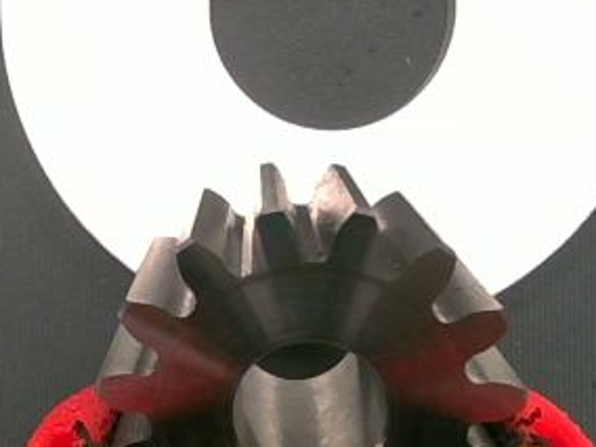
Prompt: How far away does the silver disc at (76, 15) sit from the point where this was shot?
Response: Close to 16.5 cm.

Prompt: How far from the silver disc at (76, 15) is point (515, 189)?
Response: They're about 9.9 cm apart.

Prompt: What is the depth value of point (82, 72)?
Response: Its depth is about 16.7 cm.

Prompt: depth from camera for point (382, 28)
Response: It's about 17.6 cm away.

